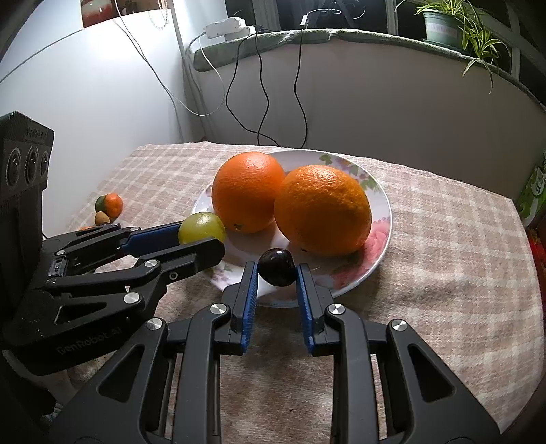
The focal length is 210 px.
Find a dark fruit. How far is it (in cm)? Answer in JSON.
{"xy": [277, 266], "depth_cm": 11.4}
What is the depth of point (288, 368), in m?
0.115
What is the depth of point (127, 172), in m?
0.358
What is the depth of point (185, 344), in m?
0.057
